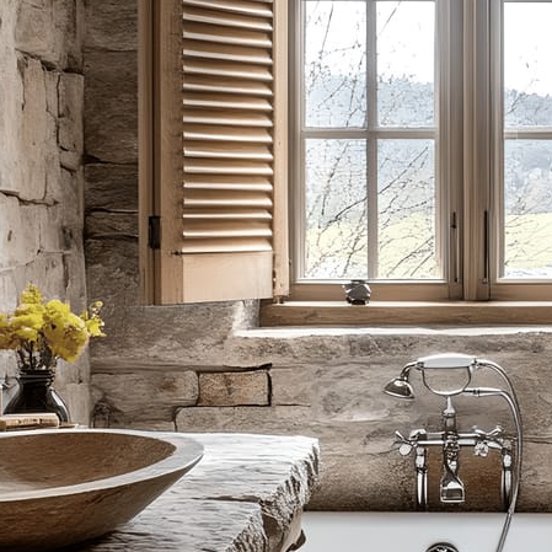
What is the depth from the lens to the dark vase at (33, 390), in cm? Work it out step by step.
Edges: (3, 412), (69, 413)
Actual size parallel to the image plane ≈ 10.9 cm
Size in the image = √((69 − 3)² + (413 − 412)²) = 66 px
Focal length ≈ 1260 px
Distance from the camera = focal length × actual size ÷ size in the image = 1260 × 10.9 ÷ 66 = 208.1 cm
